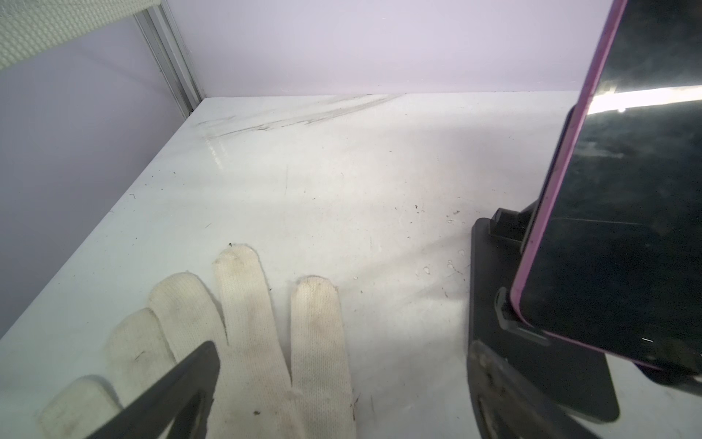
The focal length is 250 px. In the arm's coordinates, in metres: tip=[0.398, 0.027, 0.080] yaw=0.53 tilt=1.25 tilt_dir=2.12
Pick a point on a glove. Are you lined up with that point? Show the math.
Glove: at (264, 404)
Going straight down, the gripper lands at: (352, 392)
Error right in the picture ≈ -0.046 m
Error up in the picture ≈ -0.005 m
Picture right, in the arm's axes = (cos(yaw), sin(yaw)) = (cos(0.53), sin(0.53)) = (0.863, 0.506)
Picture up, in the arm's axes = (-sin(yaw), cos(yaw)) = (-0.506, 0.863)
Move = error right · picture right + error up · picture up = -0.046 · (0.863, 0.506) + (-0.005) · (-0.506, 0.863) = (-0.037, -0.028) m
Target = tip + move = (0.398, 0.027) + (-0.037, -0.028) = (0.361, -0.001) m
Distance to move = √((-0.037)² + (-0.028)²) = 0.046 m
Lined up (within 0.02 m)? 0.046 ≥ 0.02, so no
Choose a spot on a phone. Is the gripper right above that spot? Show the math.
Phone: at (608, 282)
Going straight down, the gripper lands at: (352, 392)
Error right in the picture ≈ 0.107 m
Error up in the picture ≈ 0.021 m
Picture right, in the arm's axes = (cos(yaw), sin(yaw)) = (cos(0.53), sin(0.53)) = (0.863, 0.506)
Picture up, in the arm's axes = (-sin(yaw), cos(yaw)) = (-0.506, 0.863)
Move = error right · picture right + error up · picture up = 0.107 · (0.863, 0.506) + 0.021 · (-0.506, 0.863) = (0.082, 0.072) m
Target = tip + move = (0.398, 0.027) + (0.082, 0.072) = (0.480, 0.099) m
Distance to move = √(0.082² + 0.072²) = 0.109 m
Lined up (within 0.02 m)? 0.109 ≥ 0.02, so no
